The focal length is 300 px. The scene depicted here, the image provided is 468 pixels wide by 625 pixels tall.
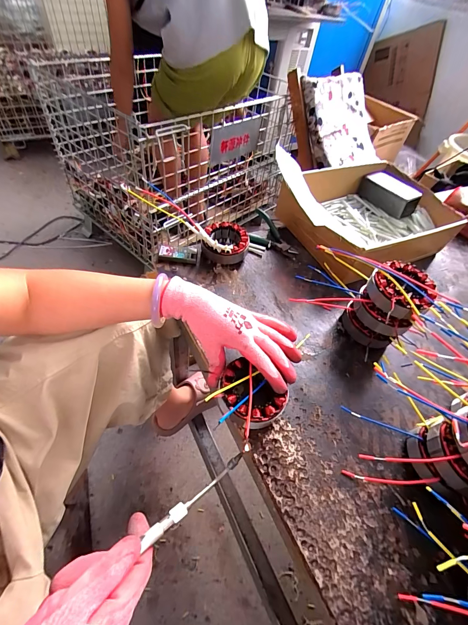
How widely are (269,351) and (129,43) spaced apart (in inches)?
41.15

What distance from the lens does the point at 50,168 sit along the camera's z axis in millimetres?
1597

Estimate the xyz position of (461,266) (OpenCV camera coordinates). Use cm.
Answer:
(49.4, -9.9, 64.4)

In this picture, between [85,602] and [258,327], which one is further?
[258,327]

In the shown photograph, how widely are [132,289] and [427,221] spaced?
2.145 feet

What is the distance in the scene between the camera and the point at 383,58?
1736 millimetres

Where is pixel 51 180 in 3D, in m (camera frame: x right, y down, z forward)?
(-0.977, -0.705, 1.581)

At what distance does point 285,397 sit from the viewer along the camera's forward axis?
14.31 inches

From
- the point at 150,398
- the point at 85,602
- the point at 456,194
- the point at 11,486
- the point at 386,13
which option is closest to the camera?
the point at 85,602

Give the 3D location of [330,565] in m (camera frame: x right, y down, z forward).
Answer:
(0.097, 0.254, 0.297)

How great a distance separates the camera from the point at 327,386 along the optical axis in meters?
0.424

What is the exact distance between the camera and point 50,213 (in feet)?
4.922

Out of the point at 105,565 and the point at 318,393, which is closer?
the point at 105,565

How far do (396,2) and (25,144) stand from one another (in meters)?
2.170

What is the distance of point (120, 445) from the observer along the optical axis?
2.796ft

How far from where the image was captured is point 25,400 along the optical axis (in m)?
0.370

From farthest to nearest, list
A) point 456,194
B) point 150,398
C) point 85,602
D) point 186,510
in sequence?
point 456,194 > point 150,398 > point 186,510 > point 85,602

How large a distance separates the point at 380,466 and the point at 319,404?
3.92 inches

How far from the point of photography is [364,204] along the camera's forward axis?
0.699 metres

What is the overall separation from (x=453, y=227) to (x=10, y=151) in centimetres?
220.1

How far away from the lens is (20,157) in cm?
171.8

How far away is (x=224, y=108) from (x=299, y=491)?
3.429 ft

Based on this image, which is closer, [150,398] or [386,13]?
[150,398]
